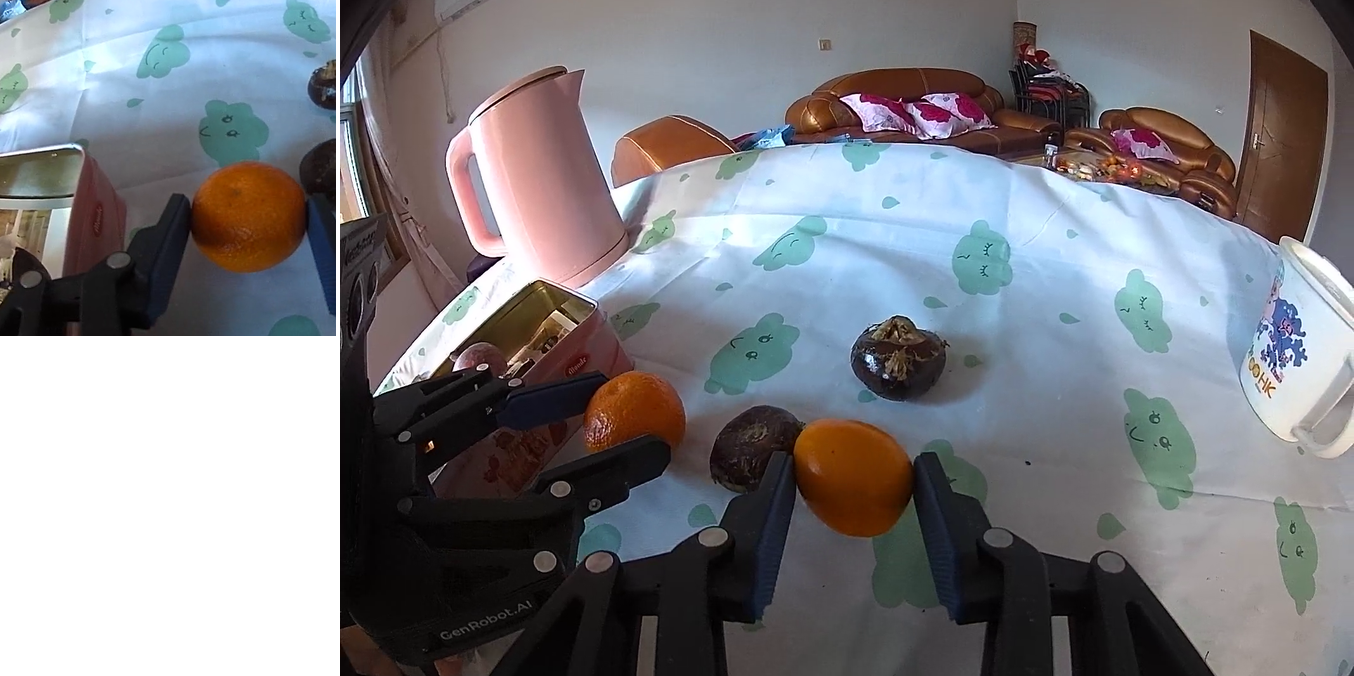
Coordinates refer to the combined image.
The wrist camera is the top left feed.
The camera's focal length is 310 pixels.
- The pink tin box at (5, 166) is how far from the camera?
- 0.17 m.
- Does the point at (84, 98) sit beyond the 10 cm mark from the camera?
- Yes.
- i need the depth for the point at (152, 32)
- 0.28 m.
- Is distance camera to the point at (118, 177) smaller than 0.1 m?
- No.
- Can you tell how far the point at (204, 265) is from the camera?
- 0.14 m.
